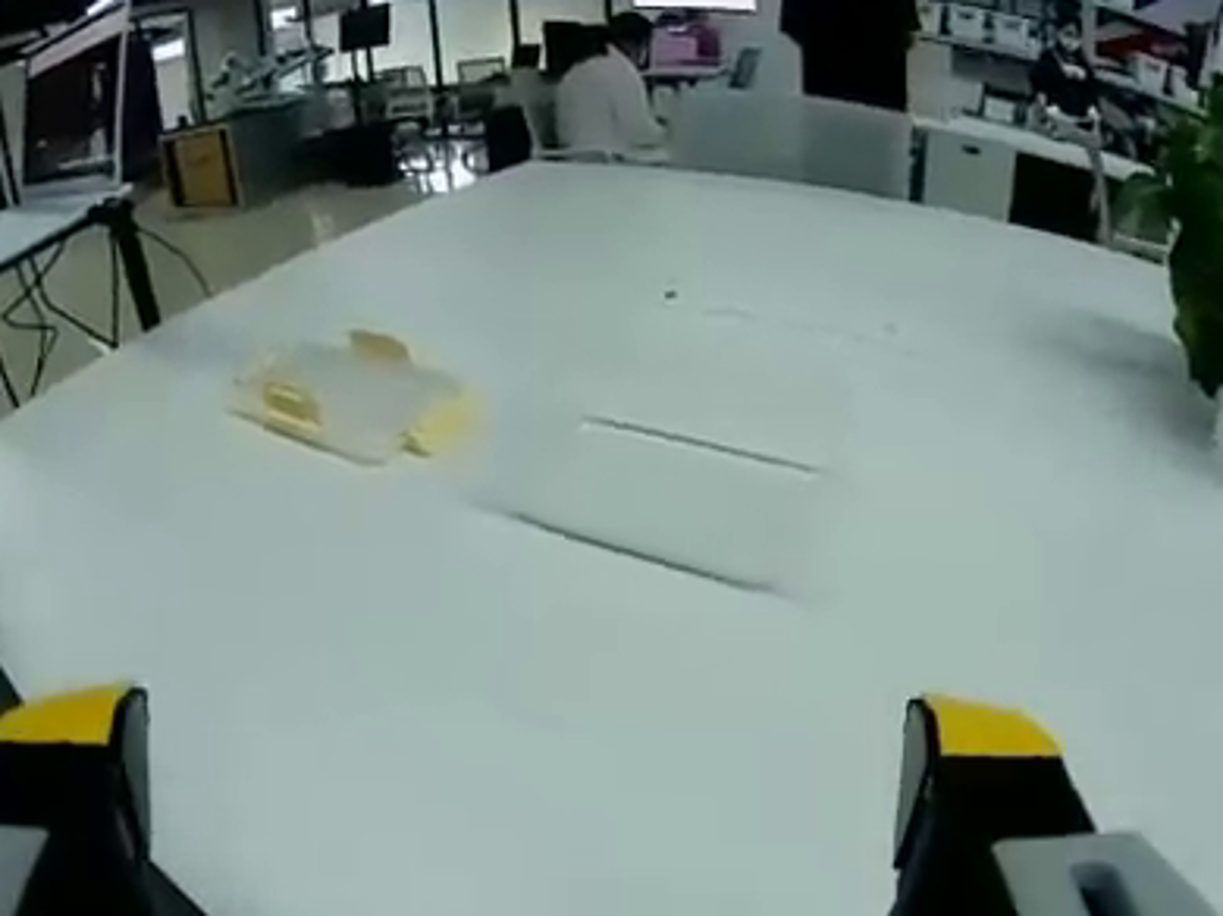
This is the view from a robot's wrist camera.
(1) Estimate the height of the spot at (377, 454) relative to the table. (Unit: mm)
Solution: 0 millimetres
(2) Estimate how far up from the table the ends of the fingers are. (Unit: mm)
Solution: 129 millimetres
